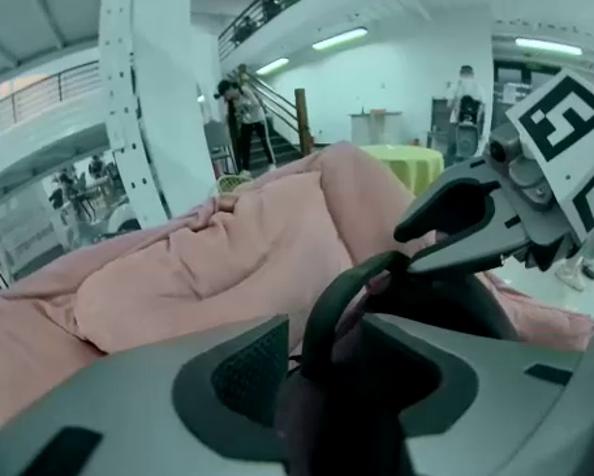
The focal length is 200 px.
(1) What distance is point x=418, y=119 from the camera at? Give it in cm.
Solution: 267.0 cm
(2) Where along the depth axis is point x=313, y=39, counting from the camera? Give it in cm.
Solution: 289.3 cm
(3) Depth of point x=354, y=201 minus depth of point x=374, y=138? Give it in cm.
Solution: -299.5 cm
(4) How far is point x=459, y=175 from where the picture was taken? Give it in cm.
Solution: 13.7 cm
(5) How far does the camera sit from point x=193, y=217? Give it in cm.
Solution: 24.6 cm
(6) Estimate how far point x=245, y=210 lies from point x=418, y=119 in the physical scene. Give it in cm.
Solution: 383.9 cm
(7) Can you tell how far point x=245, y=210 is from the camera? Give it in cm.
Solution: 25.1 cm
